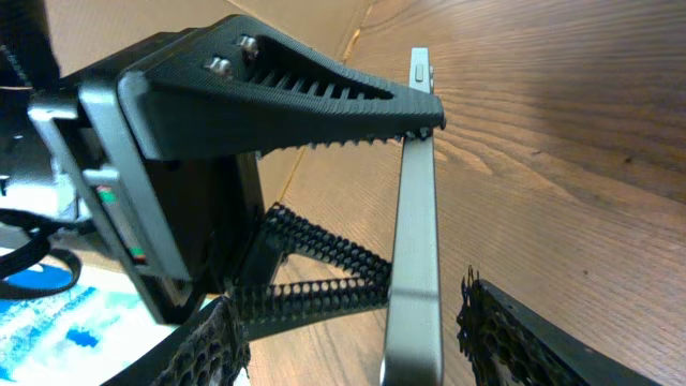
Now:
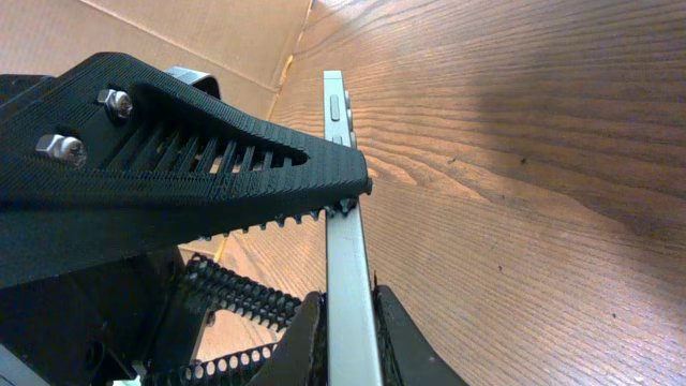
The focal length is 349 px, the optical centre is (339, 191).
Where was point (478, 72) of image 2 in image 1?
[580, 58]
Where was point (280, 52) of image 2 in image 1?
[347, 25]
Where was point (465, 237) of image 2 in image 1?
[545, 235]
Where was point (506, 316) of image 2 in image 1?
[587, 324]
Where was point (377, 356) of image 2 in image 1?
moved
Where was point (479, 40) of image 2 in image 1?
[585, 22]
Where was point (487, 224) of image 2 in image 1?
[573, 224]
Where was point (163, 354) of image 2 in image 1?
moved
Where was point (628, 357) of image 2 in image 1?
out of view
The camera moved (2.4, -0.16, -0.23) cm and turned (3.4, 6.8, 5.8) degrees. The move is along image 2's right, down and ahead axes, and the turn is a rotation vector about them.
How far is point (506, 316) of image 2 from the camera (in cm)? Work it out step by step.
Same point in image 1: (587, 324)
Lens distortion: small
With the camera's turn undone = (587, 324) rotated by (-3.4, -6.8, -5.8) degrees = (546, 315)
Disparity in x = 546 - 506 = 40 px
Pixels from centre = 546 - 339 = 207 px
Depth = (focal length × move right - pixels from centre × move ahead) / disparity = (349 × 2.4 - 207 × (-0.23)) / 40 = (837.6 - (-47.61)) / 40 = 885.21 / 40 = 22.1 cm
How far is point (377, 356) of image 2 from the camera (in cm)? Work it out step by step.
Same point in image 1: it moved, so can't triangulate
Estimated depth ≈ 6.5 cm
